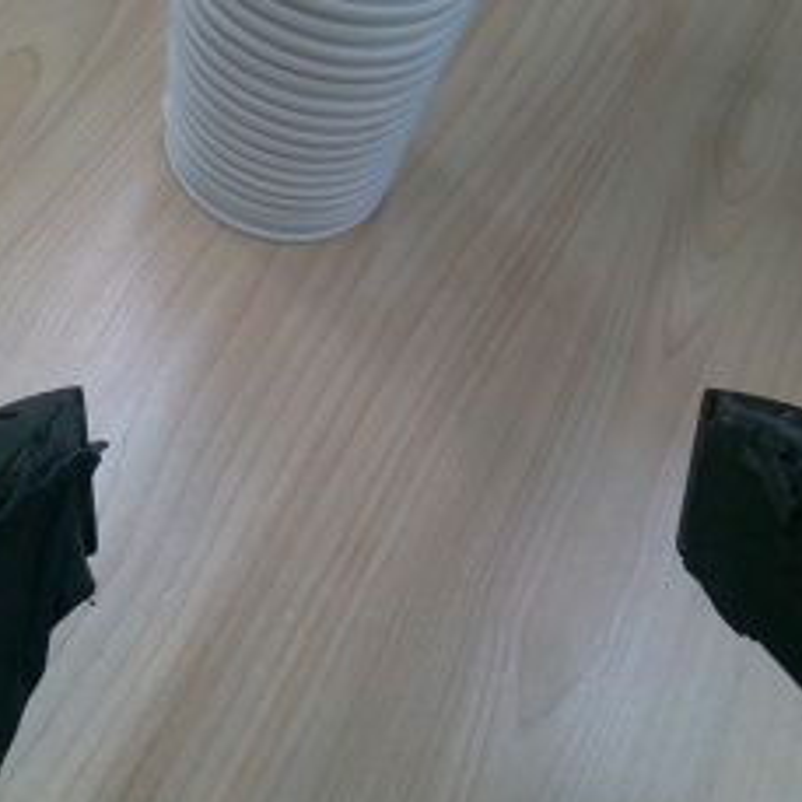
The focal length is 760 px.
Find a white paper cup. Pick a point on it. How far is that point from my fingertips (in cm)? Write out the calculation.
Where the fingertips would meet: at (376, 471), depth ≈ 11.4 cm
White paper cup: at (302, 78), depth ≈ 17.2 cm
Forward = object depth − fingertip depth = 17.2 − 11.4 = 5.8 cm
Right of the fingertips ≈ -1.2 cm
Down from the fingertips ≈ -8.5 cm
Straight-line distance = √(forward² + right² + down²) = √(5.8² + (-1.2)² + (-8.5)²) = 10.4 cm
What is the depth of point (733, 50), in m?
0.308
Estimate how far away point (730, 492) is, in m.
0.090
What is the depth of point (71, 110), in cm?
23.1
